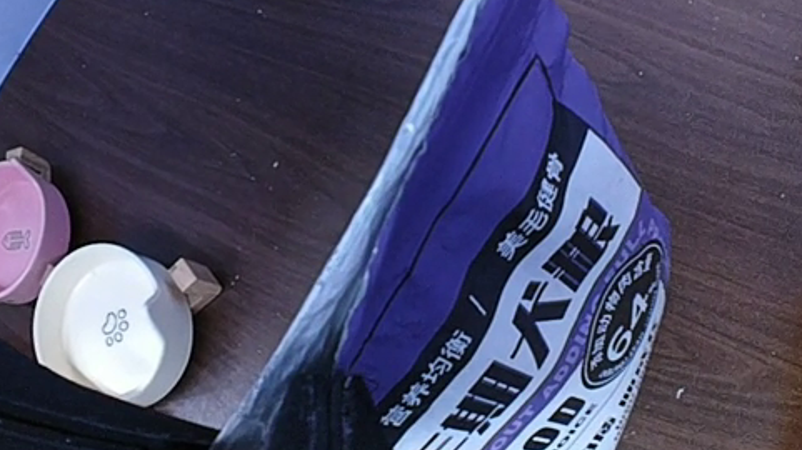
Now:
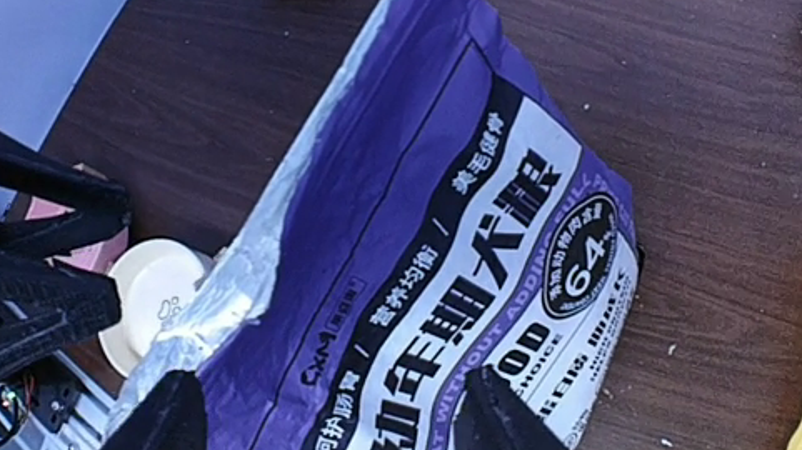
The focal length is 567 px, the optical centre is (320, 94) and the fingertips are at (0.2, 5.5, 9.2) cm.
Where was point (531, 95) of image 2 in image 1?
[595, 129]
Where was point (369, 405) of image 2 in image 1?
out of view
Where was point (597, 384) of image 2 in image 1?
[615, 443]
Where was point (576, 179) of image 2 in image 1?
[632, 229]
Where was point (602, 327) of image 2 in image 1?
[632, 384]
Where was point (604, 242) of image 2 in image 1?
[648, 295]
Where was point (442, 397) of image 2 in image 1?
out of view
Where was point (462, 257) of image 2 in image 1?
[500, 338]
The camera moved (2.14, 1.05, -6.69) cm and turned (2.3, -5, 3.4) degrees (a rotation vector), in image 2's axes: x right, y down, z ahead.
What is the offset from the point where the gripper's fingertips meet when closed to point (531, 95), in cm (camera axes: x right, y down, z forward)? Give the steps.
In image 1: (595, 129)
Lens distortion: too large to triangulate
Depth ≈ 21.1 cm
Right of the camera ≈ 8.2 cm
Down from the camera ≈ 0.0 cm
From the fingertips = (right, down, depth) − fingertips = (8.2, 0.0, 21.1) − (0.2, 5.5, 9.2) = (8.0, -5.5, 11.9) cm
Between the fingers? no
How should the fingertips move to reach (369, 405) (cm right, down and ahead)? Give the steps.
In image 1: out of view, so can't triangulate
Depth ≈ 18.0 cm
Right of the camera ≈ 1.7 cm
Down from the camera ≈ 11.1 cm
From the fingertips = (right, down, depth) − fingertips = (1.7, 11.1, 18.0) − (0.2, 5.5, 9.2) = (1.5, 5.6, 8.8) cm
Between the fingers? no
